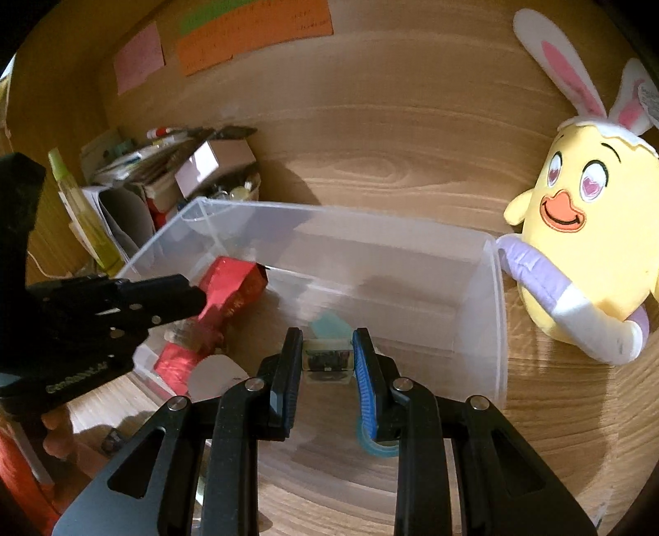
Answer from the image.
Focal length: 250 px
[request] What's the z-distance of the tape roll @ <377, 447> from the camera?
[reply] around 11.8 centimeters
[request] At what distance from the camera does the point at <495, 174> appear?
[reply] around 20.3 centimeters
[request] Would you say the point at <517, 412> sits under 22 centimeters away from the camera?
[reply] yes
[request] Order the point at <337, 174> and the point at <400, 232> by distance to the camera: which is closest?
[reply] the point at <400, 232>
